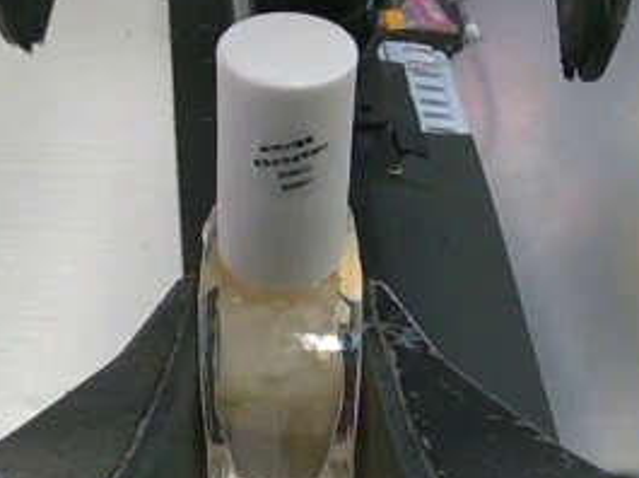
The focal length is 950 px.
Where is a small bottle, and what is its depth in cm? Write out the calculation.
Location: (280, 281)
Endpoints: (203, 258), (360, 265)
Size in pixels = √((360 − 203)² + (265 − 258)²) = 157 px
Real size ≈ 2.0 cm
Distance from the camera = focal length × real size ÷ size in pixels = 950 × 2.0 ÷ 157 = 12.1 cm
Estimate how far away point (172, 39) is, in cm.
53.3
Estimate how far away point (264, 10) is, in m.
0.55
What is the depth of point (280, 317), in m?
0.12
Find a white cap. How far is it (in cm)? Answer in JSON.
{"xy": [285, 68], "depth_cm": 10.1}
